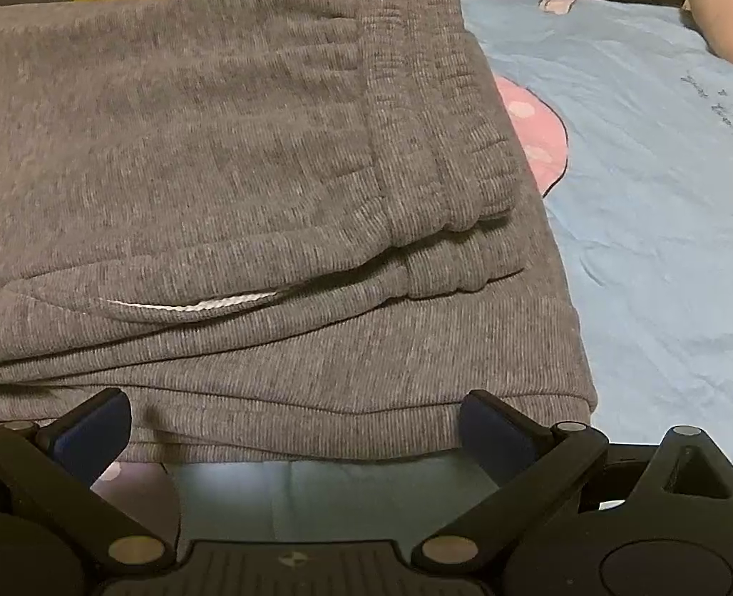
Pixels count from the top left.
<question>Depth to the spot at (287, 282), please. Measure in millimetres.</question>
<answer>Roughly 175 millimetres</answer>
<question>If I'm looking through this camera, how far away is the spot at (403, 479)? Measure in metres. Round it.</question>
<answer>Roughly 0.19 metres</answer>
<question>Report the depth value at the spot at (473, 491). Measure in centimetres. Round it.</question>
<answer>Roughly 19 centimetres</answer>
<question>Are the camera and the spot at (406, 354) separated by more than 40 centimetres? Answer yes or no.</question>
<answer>No</answer>
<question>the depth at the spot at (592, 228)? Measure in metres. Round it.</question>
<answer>Roughly 0.27 metres</answer>
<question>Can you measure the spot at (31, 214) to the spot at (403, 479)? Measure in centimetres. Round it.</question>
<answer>Roughly 18 centimetres</answer>
